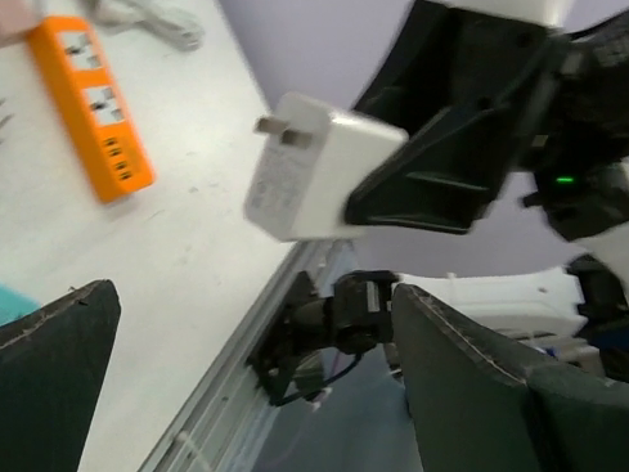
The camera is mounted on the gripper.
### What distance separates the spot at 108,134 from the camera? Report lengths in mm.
420 mm

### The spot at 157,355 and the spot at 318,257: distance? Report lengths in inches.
15.2 in

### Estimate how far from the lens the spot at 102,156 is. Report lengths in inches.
16.2 in

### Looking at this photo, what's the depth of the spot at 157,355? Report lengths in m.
0.444 m

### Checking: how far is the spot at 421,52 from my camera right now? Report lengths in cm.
25.7 cm

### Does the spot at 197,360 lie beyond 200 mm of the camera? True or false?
true

